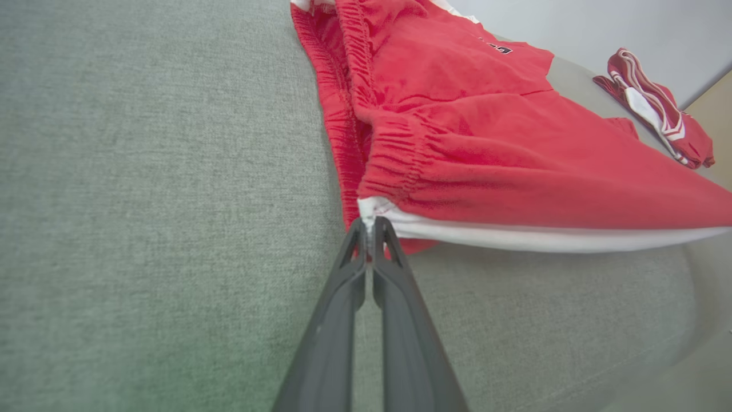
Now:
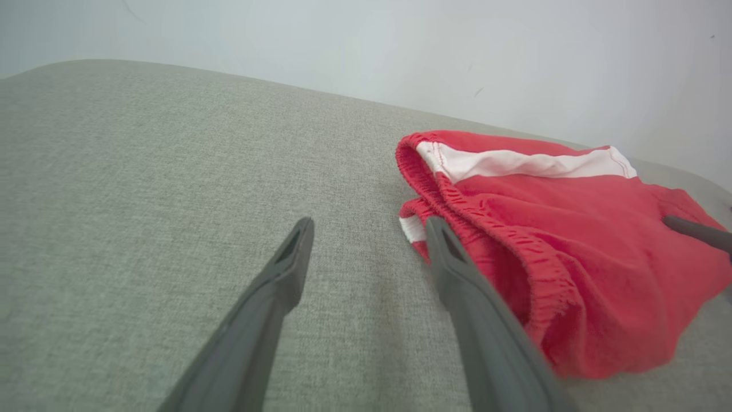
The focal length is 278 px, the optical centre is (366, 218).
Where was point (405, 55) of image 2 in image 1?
out of view
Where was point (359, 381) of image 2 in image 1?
[231, 113]
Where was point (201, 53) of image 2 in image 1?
out of view
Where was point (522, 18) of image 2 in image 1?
out of view
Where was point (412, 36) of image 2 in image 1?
out of view
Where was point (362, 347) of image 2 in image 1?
[234, 96]
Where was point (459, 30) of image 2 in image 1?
out of view
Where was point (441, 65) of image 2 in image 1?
out of view
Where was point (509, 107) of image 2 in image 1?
out of view
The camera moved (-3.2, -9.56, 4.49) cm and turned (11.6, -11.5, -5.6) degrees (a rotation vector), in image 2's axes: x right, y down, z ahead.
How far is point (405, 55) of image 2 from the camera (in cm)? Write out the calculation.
Match in image 1: out of view, so can't triangulate
Depth by eye ~ 47.5 cm
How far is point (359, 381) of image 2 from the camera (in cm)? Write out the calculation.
Match in image 1: (231, 113)
Lens distortion: small
With the camera's turn undone = (231, 113) rotated by (-11.6, 11.5, 5.6) degrees = (307, 170)
Shift in y = 170 - 381 = -211 px
Pixels from centre = 170 - 218 = -48 px
Depth = (focal length * move down - pixels from centre * move ahead) / shift = (278 * (-9.56) - (-48) * 4.49) / (-211) = (-2657.68 - (-215.52)) / (-211) = -2442.16 / (-211) = 11.6 cm
